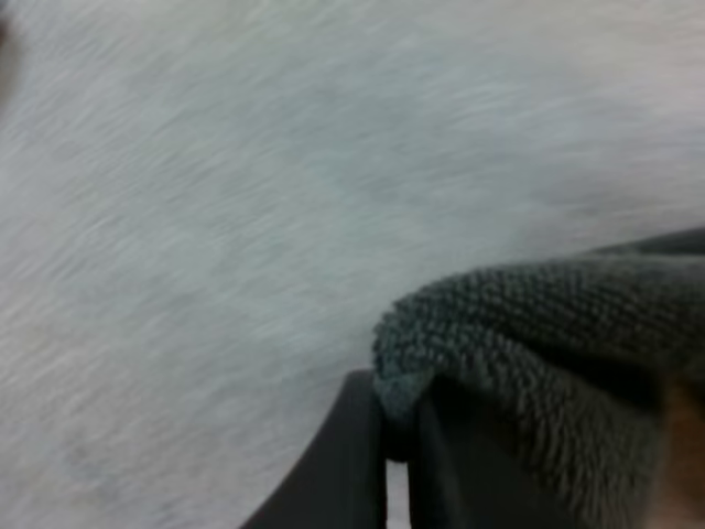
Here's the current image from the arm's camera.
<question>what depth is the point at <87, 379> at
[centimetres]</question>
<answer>29.2 cm from the camera.</answer>
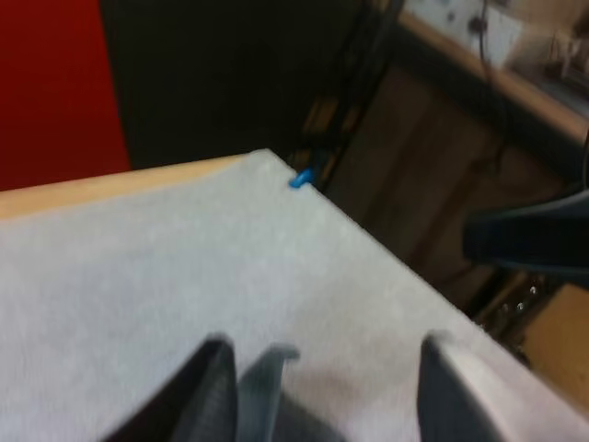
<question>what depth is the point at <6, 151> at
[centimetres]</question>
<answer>88.5 cm from the camera.</answer>
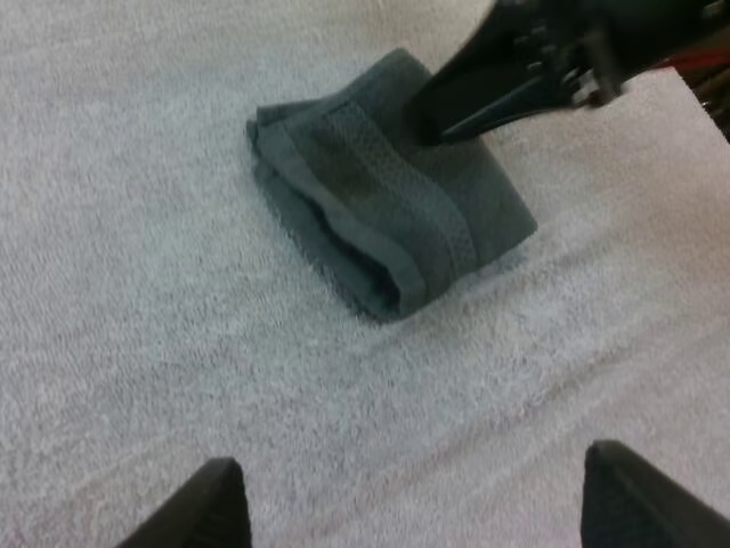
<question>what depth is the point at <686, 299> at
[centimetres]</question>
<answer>46.3 cm from the camera.</answer>
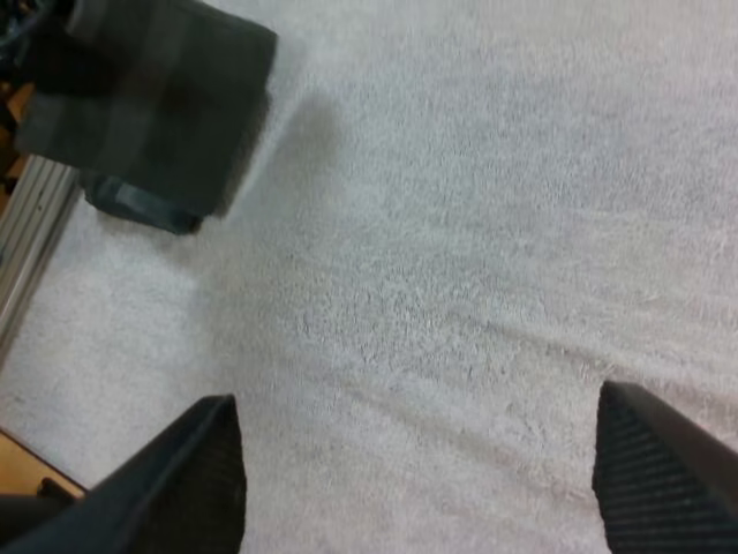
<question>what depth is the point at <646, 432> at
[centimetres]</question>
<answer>9.8 cm from the camera.</answer>
